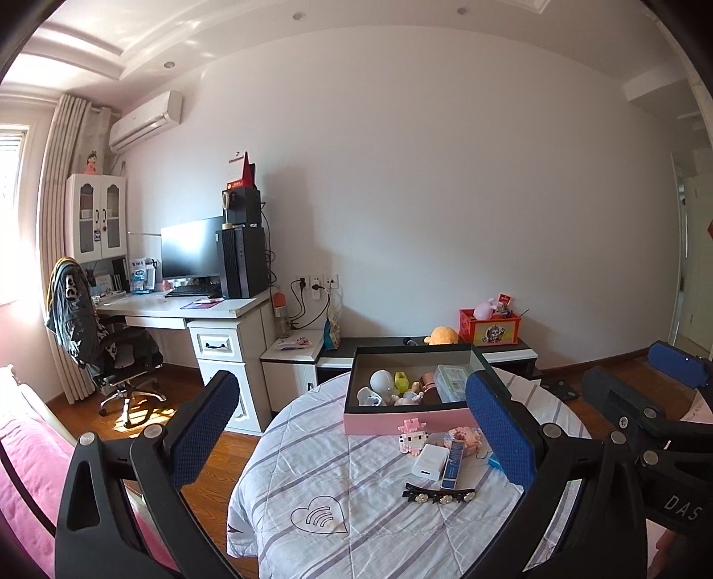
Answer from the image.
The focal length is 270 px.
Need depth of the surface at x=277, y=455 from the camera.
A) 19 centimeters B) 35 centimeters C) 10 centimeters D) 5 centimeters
B
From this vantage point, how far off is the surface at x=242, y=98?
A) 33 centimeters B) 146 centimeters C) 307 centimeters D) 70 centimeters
B
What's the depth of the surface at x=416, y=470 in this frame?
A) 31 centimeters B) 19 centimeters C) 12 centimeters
A
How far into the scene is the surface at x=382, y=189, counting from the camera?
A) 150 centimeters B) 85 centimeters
A
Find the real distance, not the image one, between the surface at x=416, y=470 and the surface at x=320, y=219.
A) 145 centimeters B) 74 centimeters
A
